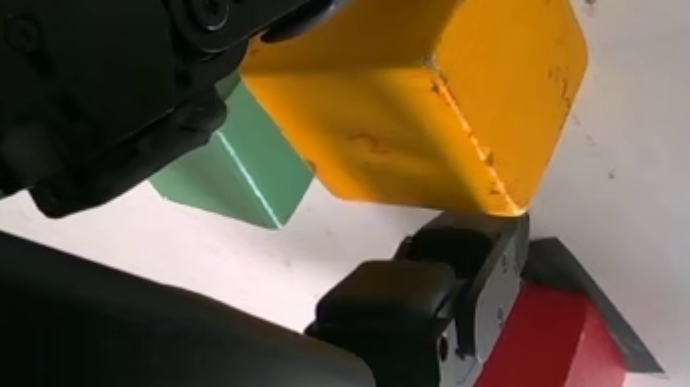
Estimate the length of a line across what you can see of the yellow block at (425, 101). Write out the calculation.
True span ≈ 6.6 cm
Opposite edges: (320, 177), (566, 2)
Apparent span = √((566 - 320)² + (177 - 2)²) = 302 px
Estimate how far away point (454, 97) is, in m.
0.141
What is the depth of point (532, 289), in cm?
27.8
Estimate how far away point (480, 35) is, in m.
0.146
